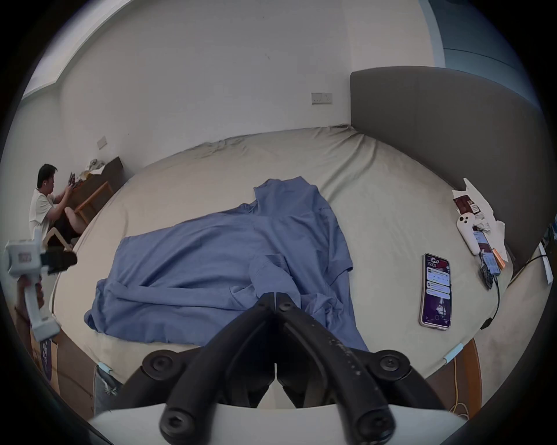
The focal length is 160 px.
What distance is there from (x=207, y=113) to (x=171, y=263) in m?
1.25

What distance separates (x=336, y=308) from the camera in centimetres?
21.5

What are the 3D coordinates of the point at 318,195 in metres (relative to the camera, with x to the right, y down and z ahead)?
(0.103, -0.070, 0.416)

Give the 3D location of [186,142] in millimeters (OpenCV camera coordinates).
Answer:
(-789, -695, 1168)

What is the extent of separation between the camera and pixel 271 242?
0.31 metres

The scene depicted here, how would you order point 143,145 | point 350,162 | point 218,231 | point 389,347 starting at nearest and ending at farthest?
point 389,347 → point 218,231 → point 350,162 → point 143,145

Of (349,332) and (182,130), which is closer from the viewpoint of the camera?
(349,332)

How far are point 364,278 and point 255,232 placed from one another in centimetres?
23.3

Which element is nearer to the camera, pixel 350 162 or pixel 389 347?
pixel 389 347

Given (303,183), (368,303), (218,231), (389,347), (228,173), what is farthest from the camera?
(228,173)

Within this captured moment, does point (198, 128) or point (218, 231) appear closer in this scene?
point (218, 231)

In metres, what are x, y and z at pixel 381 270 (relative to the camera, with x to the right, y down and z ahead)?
(0.191, 0.088, 0.262)

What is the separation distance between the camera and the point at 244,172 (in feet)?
2.06

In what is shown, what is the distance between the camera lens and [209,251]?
328 millimetres

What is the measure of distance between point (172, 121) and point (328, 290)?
1568mm

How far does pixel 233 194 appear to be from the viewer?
0.51 metres

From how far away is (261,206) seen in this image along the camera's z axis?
41.8cm

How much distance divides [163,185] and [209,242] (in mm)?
599

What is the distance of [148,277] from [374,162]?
2.805ft

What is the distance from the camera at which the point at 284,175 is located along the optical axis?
0.57 meters

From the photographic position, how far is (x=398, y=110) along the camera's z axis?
58.4cm

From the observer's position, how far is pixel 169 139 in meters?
1.11

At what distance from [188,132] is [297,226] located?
1.35m
